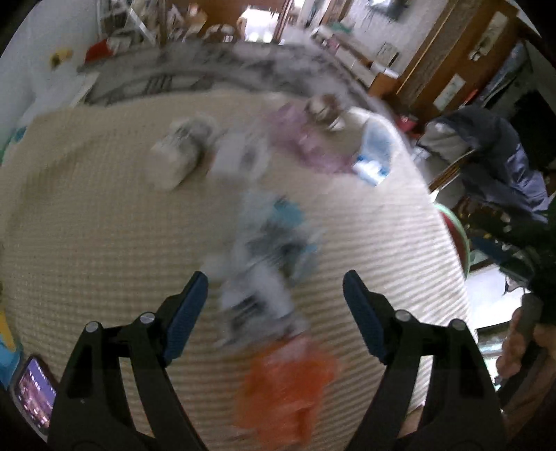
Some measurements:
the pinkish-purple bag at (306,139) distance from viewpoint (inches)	10
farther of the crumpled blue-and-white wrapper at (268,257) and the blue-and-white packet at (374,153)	blue-and-white packet
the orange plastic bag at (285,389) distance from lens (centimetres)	12
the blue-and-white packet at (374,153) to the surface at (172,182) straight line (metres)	0.26
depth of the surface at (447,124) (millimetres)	497
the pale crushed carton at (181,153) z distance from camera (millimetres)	189
